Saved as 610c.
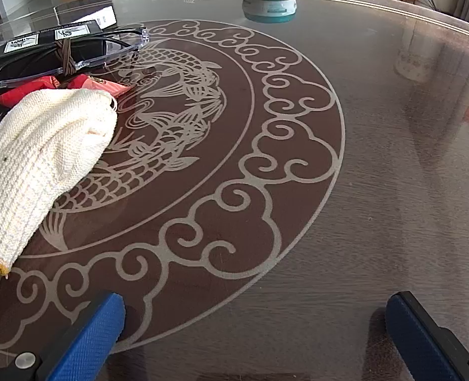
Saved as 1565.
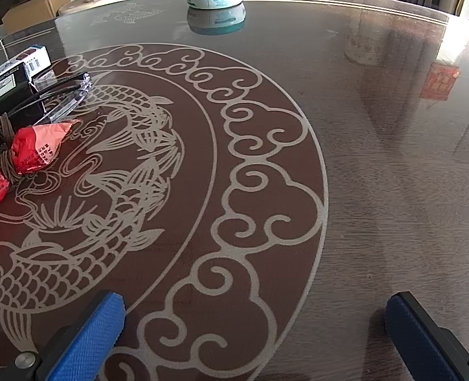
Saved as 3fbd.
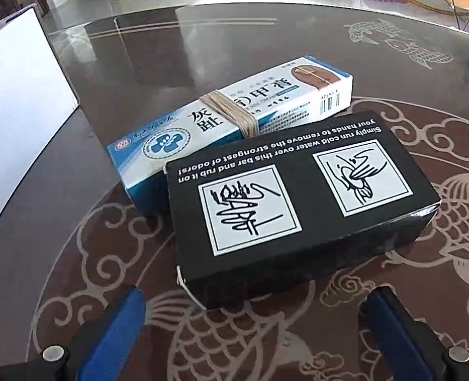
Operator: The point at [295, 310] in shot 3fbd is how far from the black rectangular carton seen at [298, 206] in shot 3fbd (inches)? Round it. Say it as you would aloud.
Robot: two inches
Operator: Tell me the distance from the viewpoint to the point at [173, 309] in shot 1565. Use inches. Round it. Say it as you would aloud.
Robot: five inches
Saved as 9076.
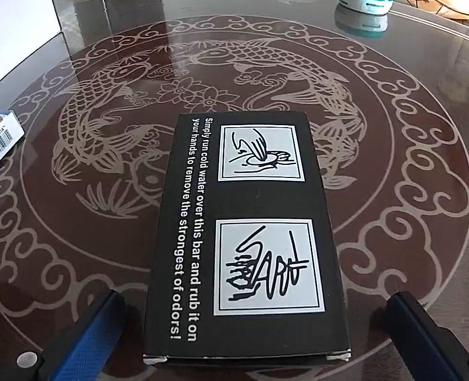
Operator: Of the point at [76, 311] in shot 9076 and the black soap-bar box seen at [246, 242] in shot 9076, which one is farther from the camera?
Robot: the point at [76, 311] in shot 9076
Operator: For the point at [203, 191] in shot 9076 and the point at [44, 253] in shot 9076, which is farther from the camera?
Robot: the point at [44, 253] in shot 9076
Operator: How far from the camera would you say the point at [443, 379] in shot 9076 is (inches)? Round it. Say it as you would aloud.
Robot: two inches
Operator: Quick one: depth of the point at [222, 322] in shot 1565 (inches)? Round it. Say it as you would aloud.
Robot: four inches
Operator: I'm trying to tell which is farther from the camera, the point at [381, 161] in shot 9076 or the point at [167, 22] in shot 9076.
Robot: the point at [167, 22] in shot 9076
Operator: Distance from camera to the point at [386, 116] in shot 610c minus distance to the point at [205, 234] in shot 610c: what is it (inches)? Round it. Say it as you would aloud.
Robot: two inches
